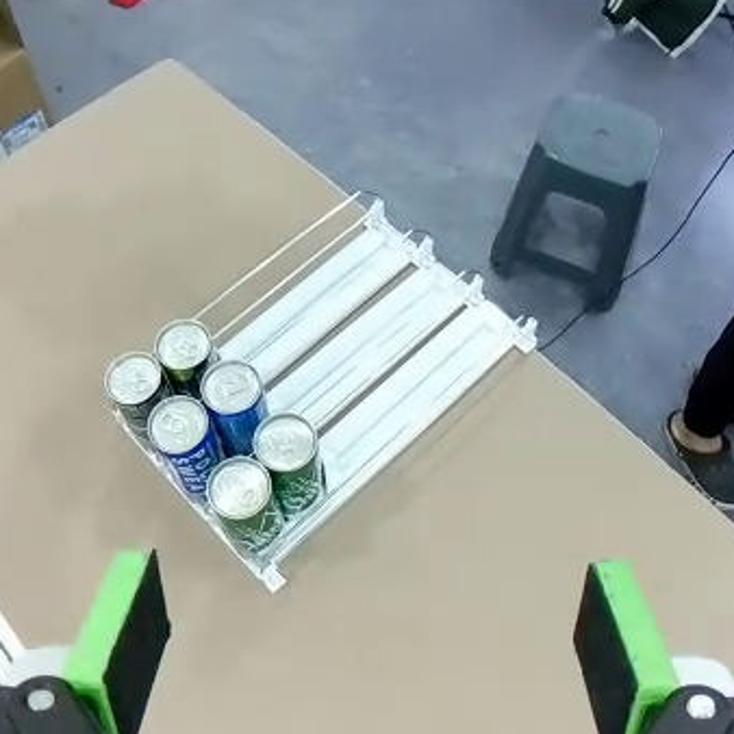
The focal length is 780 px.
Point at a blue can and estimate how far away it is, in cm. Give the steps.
Pixel: (233, 389)
Edge pixels: (213, 418), (264, 395)
Span in pixels = √((264 − 213)² + (418 − 395)²) = 56 px
Real span ≈ 4.7 cm
Distance = focal length × real span ÷ span in pixels = 780 × 4.7 ÷ 56 = 65.5 cm
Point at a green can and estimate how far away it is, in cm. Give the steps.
Pixel: (237, 489)
Edge pixels: (221, 521), (270, 485)
Span in pixels = √((270 − 221)² + (521 − 485)²) = 61 px
Real span ≈ 4.8 cm
Distance = focal length × real span ÷ span in pixels = 780 × 4.8 ÷ 61 = 61.4 cm
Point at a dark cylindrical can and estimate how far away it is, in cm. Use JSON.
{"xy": [285, 439], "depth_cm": 62.3}
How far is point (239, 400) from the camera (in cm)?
64.1
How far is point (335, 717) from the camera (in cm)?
64.4
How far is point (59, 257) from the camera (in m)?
0.90
